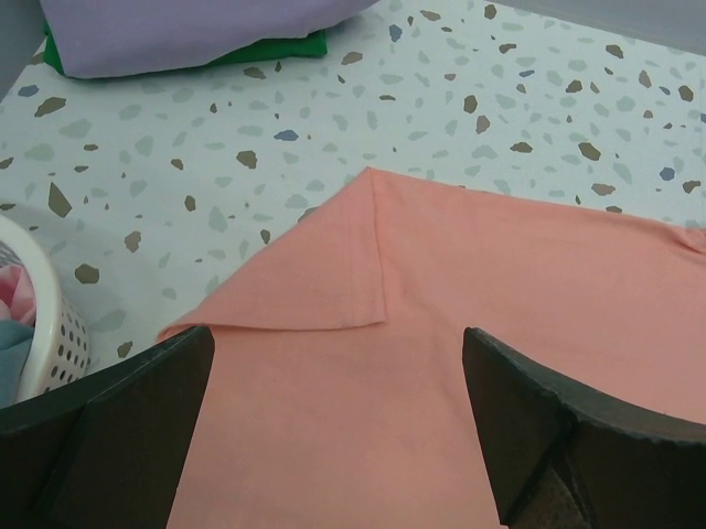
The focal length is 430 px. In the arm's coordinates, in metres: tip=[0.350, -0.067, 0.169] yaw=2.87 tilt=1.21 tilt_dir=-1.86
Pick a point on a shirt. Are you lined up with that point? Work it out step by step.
Shirt: pixel (321, 281)
Going straight down, the gripper lands at: (334, 385)
Offset right in the image ≈ -0.010 m
Offset up in the image ≈ 0.073 m
Image right, in the arm's axes = (cos(yaw), sin(yaw)) = (cos(2.87), sin(2.87)) = (-0.963, 0.268)
Image up, in the arm's axes = (-sin(yaw), cos(yaw)) = (-0.268, -0.963)
Move = offset right · image right + offset up · image up = -0.010 · (-0.963, 0.268) + 0.073 · (-0.268, -0.963) = (-0.010, -0.073) m
New position = tip + move = (0.350, -0.067) + (-0.010, -0.073) = (0.340, -0.140) m
Distance to move = √((-0.010)² + (-0.073)²) = 0.074 m
Lined up (within 0.02 m)? 0.074 ≥ 0.02, so no
